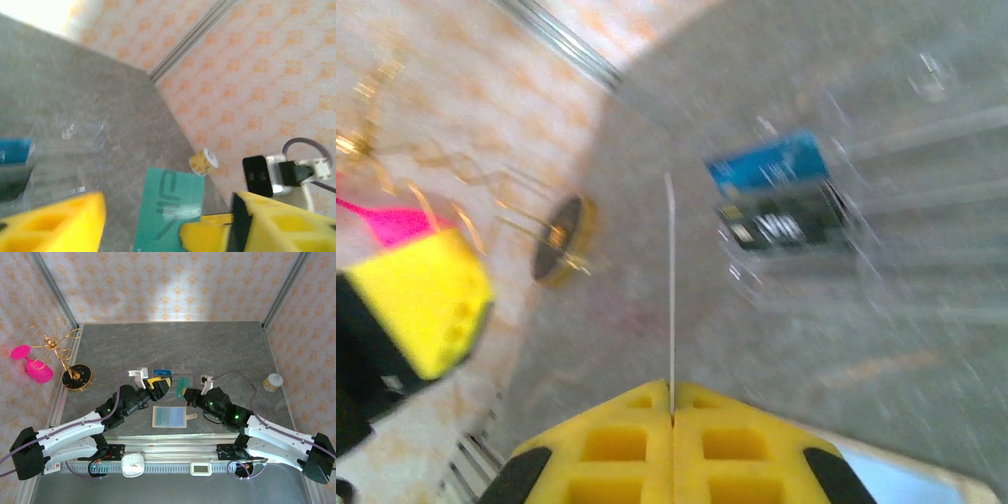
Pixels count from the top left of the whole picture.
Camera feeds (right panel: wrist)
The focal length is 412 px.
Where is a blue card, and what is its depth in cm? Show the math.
Position in the image: (766, 167)
Endpoints: (759, 145), (772, 186)
Apparent size = sqrt((772 - 759)**2 + (186 - 145)**2) = 43 px
True size ~ 2.8 cm
Distance from the camera = focal length * true size / apparent size = 412 * 2.8 / 43 = 26.8 cm
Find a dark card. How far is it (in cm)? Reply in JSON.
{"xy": [783, 223], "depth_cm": 27.3}
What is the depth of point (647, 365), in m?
0.396
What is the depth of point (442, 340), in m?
0.162
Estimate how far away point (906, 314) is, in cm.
24.3
